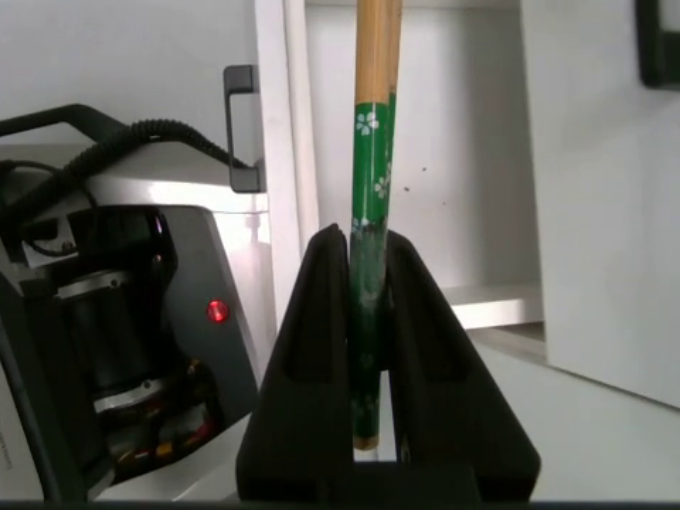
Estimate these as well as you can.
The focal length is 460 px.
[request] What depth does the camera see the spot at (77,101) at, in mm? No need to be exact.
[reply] Estimated at 714 mm.
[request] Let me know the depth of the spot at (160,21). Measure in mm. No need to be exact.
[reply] Looks like 735 mm.
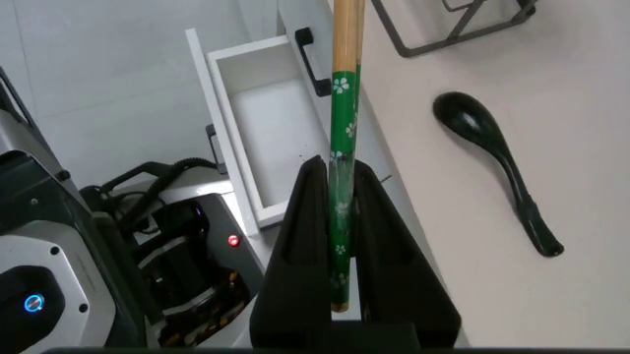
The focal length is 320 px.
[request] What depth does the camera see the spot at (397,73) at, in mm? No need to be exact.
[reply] Estimated at 268 mm.
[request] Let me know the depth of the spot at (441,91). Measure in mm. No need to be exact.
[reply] Looks like 269 mm.
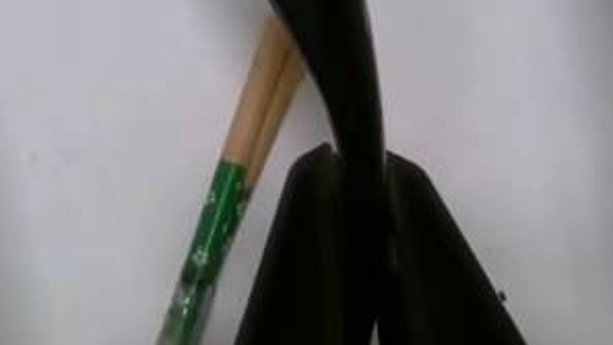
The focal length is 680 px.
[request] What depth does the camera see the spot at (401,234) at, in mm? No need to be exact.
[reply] Estimated at 97 mm.
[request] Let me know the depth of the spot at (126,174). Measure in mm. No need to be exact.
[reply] Looks like 162 mm.
